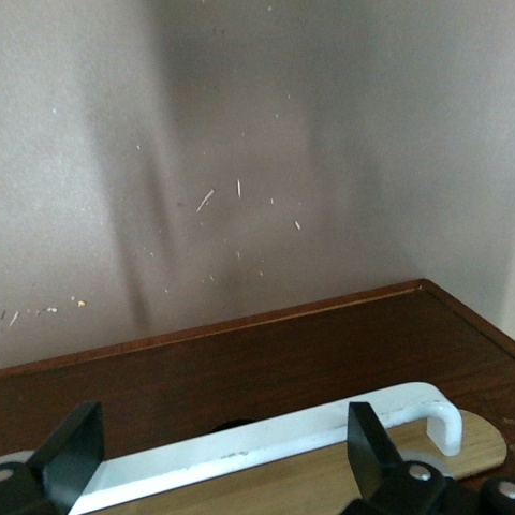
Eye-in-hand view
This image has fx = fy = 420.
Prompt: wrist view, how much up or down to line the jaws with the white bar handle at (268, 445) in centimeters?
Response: 0.4 cm down

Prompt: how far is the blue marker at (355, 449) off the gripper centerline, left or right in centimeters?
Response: I can't see the blue marker here.

